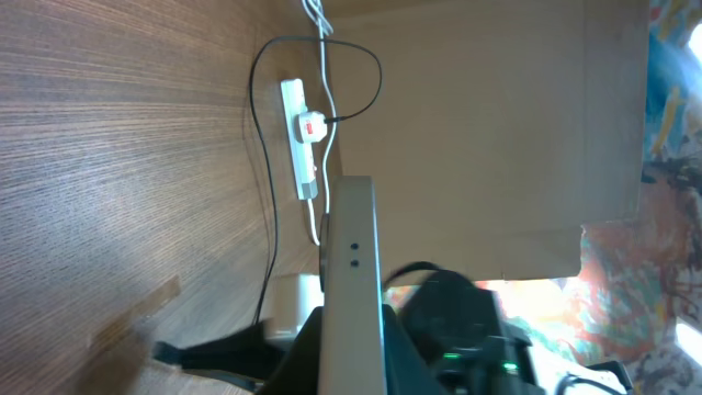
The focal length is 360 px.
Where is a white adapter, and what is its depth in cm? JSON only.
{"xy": [305, 125], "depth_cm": 56.4}
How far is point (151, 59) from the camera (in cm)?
28.3
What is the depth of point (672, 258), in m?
2.44
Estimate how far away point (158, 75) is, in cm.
28.9
